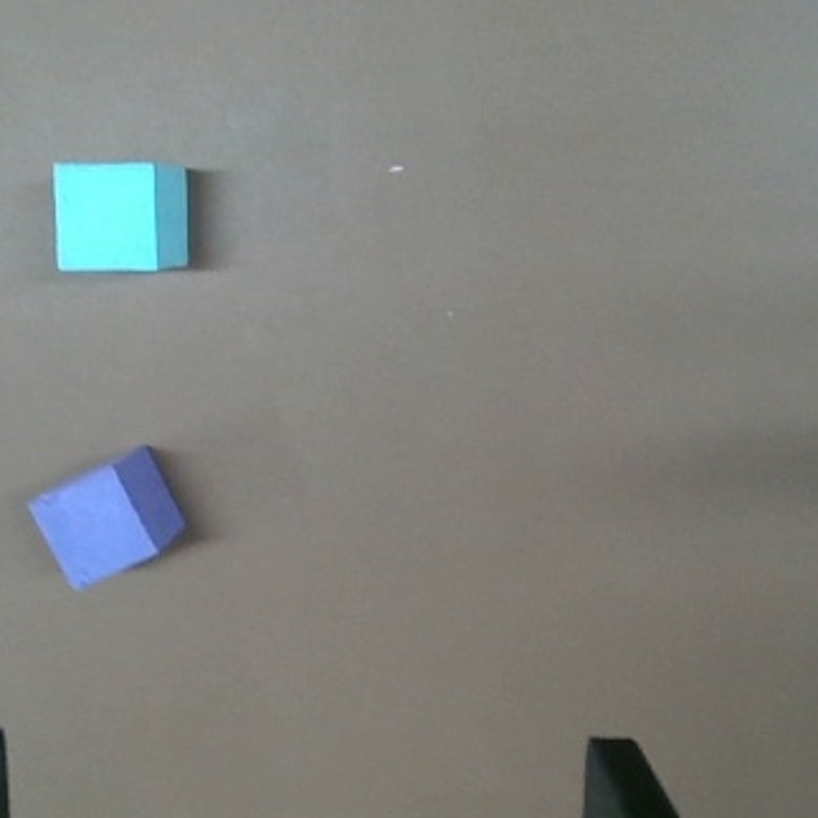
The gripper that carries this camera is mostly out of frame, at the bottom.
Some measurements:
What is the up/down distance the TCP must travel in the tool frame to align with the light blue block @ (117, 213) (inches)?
6 inches up
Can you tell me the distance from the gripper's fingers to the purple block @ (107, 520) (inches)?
17 inches
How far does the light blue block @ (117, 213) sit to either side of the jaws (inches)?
5 inches to the left
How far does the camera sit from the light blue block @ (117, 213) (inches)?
21 inches
